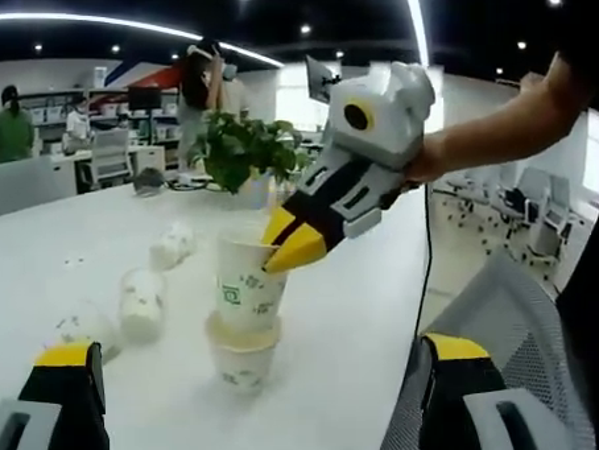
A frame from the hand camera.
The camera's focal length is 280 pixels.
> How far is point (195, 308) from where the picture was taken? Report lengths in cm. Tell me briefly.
Point (195, 308) is at a depth of 39 centimetres.
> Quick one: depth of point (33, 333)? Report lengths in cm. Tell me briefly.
Seen from the camera, point (33, 333) lies at a depth of 24 centimetres.
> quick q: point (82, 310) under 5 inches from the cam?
no
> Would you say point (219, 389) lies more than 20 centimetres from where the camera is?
yes
